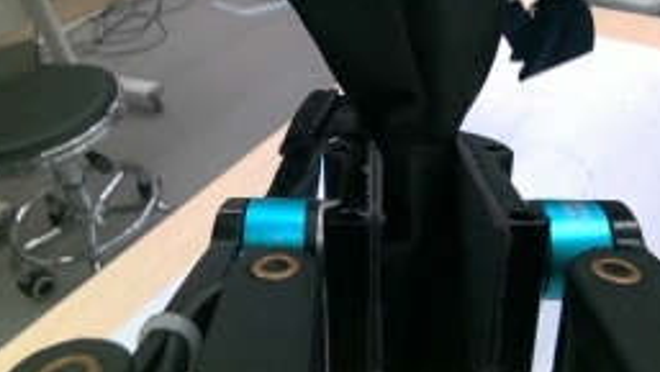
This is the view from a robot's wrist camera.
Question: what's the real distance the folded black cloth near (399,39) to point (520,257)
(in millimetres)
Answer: 34 millimetres

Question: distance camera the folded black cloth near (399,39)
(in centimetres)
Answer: 7.8 centimetres

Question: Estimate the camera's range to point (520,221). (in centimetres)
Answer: 6.9 centimetres

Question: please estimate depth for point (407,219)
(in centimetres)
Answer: 8.8 centimetres

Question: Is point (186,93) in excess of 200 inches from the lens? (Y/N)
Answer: N

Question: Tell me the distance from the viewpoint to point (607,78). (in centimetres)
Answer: 49.1 centimetres

